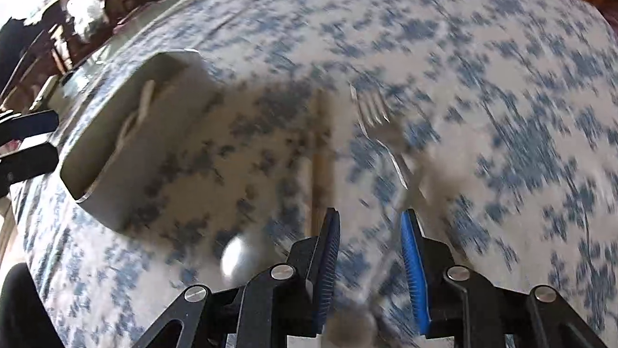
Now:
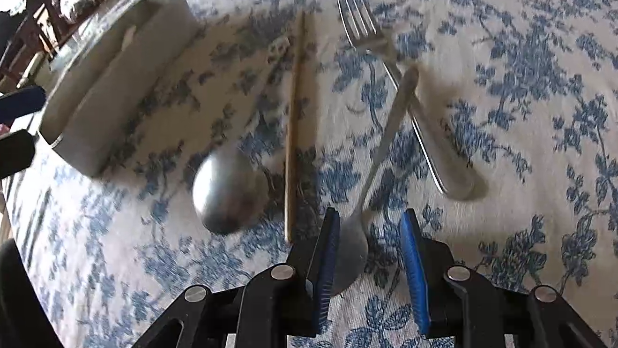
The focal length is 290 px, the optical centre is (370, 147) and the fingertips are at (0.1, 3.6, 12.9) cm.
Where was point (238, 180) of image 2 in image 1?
[264, 261]
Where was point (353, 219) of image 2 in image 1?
[364, 302]
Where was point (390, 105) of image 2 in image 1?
[397, 200]
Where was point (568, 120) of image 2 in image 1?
[557, 208]
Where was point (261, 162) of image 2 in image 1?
[283, 246]
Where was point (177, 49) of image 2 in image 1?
[196, 112]
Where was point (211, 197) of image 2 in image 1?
[238, 270]
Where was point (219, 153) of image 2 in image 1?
[247, 235]
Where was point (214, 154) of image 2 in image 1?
[241, 235]
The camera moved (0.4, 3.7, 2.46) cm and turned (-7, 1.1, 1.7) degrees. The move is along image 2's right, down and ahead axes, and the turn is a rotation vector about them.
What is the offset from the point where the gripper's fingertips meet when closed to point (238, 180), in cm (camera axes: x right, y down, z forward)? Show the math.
In image 1: (264, 261)
Lens distortion: too large to triangulate
Depth: about 14.7 cm
Right of the camera: about -7.2 cm
Down from the camera: about 1.8 cm
From the fingertips = (right, down, depth) - fingertips = (-7.2, 1.8, 14.7) - (0.1, 3.6, 12.9) = (-7.3, -1.8, 1.8) cm
If I closed now, would that point be between the fingertips? no
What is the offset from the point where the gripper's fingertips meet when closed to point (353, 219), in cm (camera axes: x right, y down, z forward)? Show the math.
In image 1: (364, 302)
Lens distortion: too large to triangulate
Depth: about 14.0 cm
Right of the camera = (x - centre x) * depth / focal length = (353 - 370) * 14.0 / 290 = -0.8 cm
Down from the camera = (y - centre y) * depth / focal length = (219 - 147) * 14.0 / 290 = 3.5 cm
From the fingertips = (right, down, depth) - fingertips = (-0.8, 3.5, 14.0) - (0.1, 3.6, 12.9) = (-0.9, -0.1, 1.1) cm
If I closed now, would that point be between the fingertips? maybe
